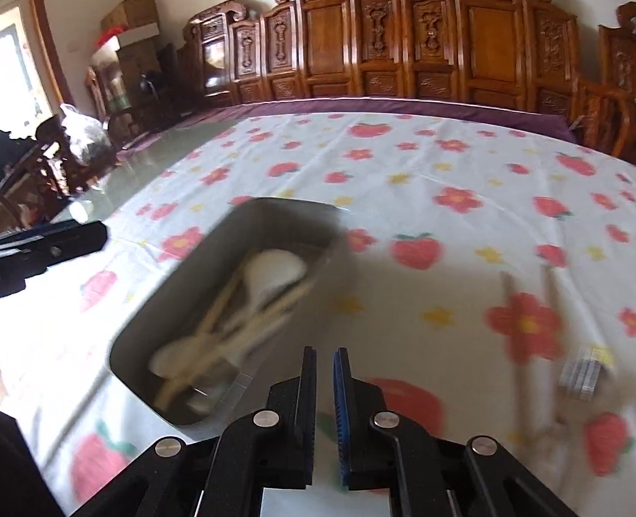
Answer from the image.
Operator: What distance is the spot at pixel (471, 208) from the camera at?
Robot: 12.7 in
Operator: Not the pixel distance, the real one: how far is the spot at pixel (427, 226) from the spot at pixel (395, 456)?
Robot: 11.0 in
Operator: how far apart the spot at pixel (428, 322) and the spot at pixel (106, 423)
Robot: 11.2 in
Operator: the depth at the spot at pixel (298, 247)?
Robot: 12.3 in
